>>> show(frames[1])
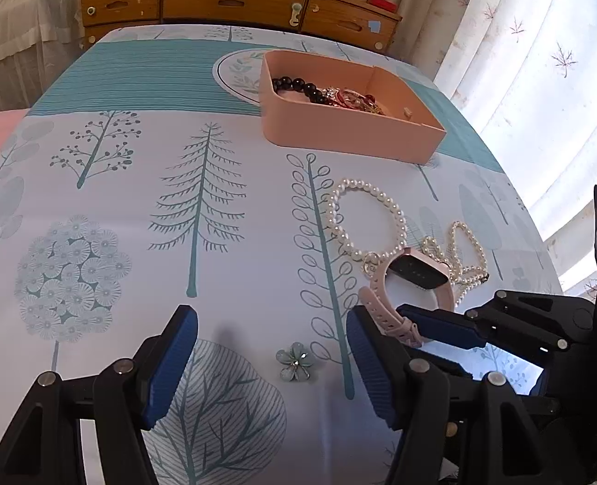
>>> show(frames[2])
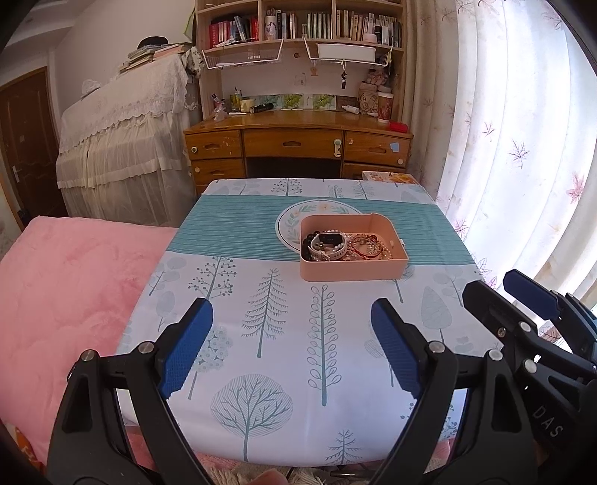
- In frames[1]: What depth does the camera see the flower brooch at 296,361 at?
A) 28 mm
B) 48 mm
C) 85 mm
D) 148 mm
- D) 148 mm
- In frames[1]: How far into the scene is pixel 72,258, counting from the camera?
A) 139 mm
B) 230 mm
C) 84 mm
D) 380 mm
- A) 139 mm
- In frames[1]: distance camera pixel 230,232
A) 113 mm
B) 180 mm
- B) 180 mm
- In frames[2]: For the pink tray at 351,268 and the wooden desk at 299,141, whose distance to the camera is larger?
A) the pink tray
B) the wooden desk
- B) the wooden desk
